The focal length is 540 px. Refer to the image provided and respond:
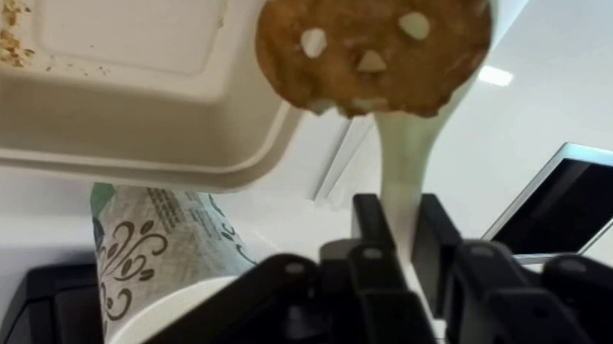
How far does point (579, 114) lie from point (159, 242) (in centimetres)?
42.0

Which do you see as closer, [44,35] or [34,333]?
[44,35]

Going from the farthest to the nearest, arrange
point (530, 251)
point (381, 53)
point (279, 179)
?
point (530, 251) → point (279, 179) → point (381, 53)

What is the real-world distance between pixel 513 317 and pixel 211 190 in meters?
0.200

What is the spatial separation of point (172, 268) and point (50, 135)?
0.083 m

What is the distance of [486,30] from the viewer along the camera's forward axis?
0.136 meters

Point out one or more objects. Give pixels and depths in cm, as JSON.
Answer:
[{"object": "brown cracker", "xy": [378, 31], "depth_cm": 13.8}, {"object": "pale spoon", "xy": [405, 153], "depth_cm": 15.8}]

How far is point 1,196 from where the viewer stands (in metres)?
0.288

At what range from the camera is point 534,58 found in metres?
0.420

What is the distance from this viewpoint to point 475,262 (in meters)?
0.122

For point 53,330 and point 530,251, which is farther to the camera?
point 530,251

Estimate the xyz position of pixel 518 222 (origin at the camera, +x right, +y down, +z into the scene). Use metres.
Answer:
(0.238, 0.056, 0.617)

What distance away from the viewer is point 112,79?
10.75 inches

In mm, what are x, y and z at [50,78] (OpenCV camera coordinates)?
(-123, -45, 258)

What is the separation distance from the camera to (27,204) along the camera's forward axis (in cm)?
29.9

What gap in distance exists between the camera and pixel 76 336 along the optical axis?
11.88 inches

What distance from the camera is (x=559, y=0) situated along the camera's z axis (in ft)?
1.269
